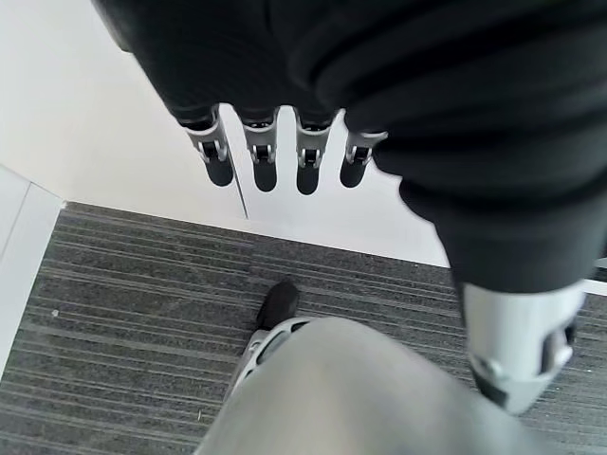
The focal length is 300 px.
Question: Is it the spot at column 218, row 70 or the spot at column 591, row 422 that's farther from the camera?
Answer: the spot at column 591, row 422

Question: The spot at column 135, row 197 closer than 50 inches to the lens? Write 1 for yes and 0 for no.
Answer: 1

Question: Estimate the distance between the camera and the spot at column 579, row 395.
Answer: about 24.3 inches

Question: Depth estimate for the spot at column 247, row 409, please.
Answer: about 4.9 inches

Question: What depth would a depth sensor at the camera report for the spot at column 21, row 365?
Answer: about 22.0 inches

